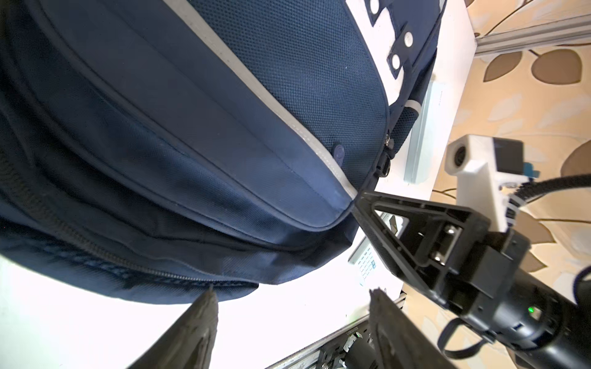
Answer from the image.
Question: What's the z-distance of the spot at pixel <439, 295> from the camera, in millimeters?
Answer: Maybe 156 mm.

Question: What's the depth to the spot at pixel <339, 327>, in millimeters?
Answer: The spot at pixel <339, 327> sits about 429 mm away.

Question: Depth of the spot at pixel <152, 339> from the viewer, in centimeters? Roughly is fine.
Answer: Looks like 20 cm.

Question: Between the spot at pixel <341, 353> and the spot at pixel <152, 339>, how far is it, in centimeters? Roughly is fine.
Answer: About 38 cm.

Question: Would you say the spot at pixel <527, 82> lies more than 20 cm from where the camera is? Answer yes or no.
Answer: Yes.

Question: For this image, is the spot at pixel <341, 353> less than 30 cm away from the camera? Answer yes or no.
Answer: No.

